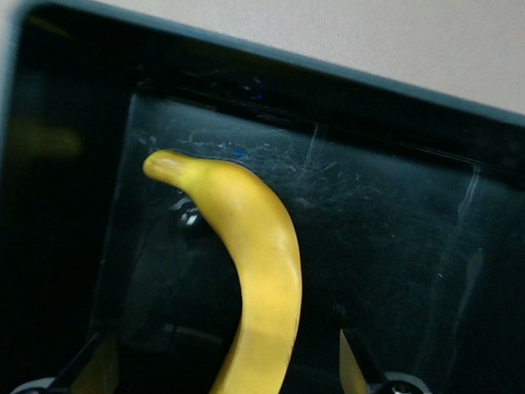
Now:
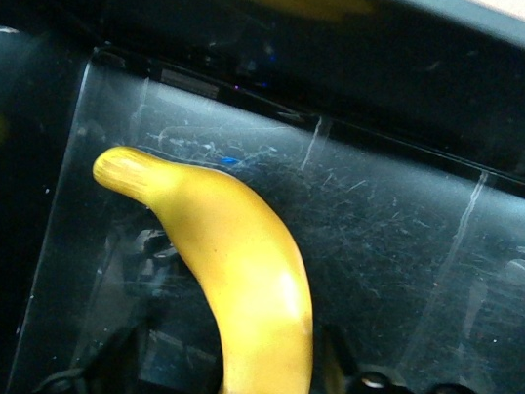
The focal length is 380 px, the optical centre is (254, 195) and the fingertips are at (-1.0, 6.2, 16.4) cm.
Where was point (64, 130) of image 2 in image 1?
[120, 141]
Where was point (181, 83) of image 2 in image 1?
[200, 102]
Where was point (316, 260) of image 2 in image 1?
[304, 222]
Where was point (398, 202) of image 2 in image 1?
[360, 177]
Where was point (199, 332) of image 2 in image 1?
[223, 280]
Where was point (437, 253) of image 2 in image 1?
[392, 212]
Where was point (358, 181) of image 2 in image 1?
[330, 163]
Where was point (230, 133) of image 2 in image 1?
[236, 135]
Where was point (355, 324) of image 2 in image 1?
[336, 268]
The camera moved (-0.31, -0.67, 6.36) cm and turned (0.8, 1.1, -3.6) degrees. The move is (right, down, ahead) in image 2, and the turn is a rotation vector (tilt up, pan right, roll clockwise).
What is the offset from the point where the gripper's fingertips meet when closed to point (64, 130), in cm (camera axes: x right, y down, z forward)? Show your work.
Match in image 1: (120, 141)
Lens distortion: small
Without the rotation = (120, 141) rotated by (-0.8, -1.1, 3.6) degrees = (116, 137)
Parallax in x = 116 - 64 = 52 px
Pixels from centre = 116 - 254 = -138 px
Depth = (focal length * move right - pixels from centre * move ahead) / parallax = (380 * (-0.31) - (-138) * 6.36) / 52 = (-117.8 - (-877.68)) / 52 = 759.88 / 52 = 14.6 cm
Right of the camera = (x - centre x) * depth / focal length = (64 - 254) * 14.6 / 380 = -7.3 cm
Down from the camera = (y - centre y) * depth / focal length = (130 - 195) * 14.6 / 380 = -2.5 cm
From the fingertips = (right, down, depth) - fingertips = (-7.3, -2.5, 14.6) - (-1.0, 6.2, 16.4) = (-6.3, -8.7, -1.8) cm
Between the fingers? no
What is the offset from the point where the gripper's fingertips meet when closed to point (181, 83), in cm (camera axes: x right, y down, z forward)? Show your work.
Match in image 1: (200, 102)
Lens distortion: small
Without the rotation = (200, 102) rotated by (-0.8, -1.1, 3.6) degrees = (199, 104)
Parallax in y = 104 - 83 = 21 px
Pixels from centre = 104 - 195 = -91 px
Depth = (focal length * move down - pixels from centre * move ahead) / parallax = (380 * (-0.67) - (-91) * 6.36) / 21 = (-254.6 - (-578.76)) / 21 = 324.16 / 21 = 15.4 cm
Right of the camera = (x - centre x) * depth / focal length = (181 - 254) * 15.4 / 380 = -3.0 cm
Down from the camera = (y - centre y) * depth / focal length = (83 - 195) * 15.4 / 380 = -4.5 cm
From the fingertips = (right, down, depth) - fingertips = (-3.0, -4.5, 15.4) - (-1.0, 6.2, 16.4) = (-2.0, -10.7, -1.0) cm
Between the fingers? no
